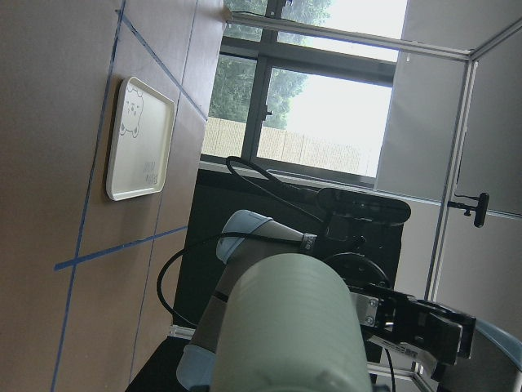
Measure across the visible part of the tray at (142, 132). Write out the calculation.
Physical span ≈ 22.1 cm
Opposite edges: (133, 197), (149, 87)
Span in pixels = √((149 - 133)² + (197 - 87)²) = 111 px
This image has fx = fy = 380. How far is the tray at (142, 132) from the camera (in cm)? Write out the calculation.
Distance = focal length × physical span / span in pixels = 380 × 22.1 / 111 = 75.7 cm
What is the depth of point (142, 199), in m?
0.847
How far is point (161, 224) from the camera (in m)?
1.040
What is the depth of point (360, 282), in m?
0.311
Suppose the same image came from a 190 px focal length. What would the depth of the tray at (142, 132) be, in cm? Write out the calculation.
Distance = focal length × physical span / span in pixels = 190 × 22.1 / 111 = 37.8 cm
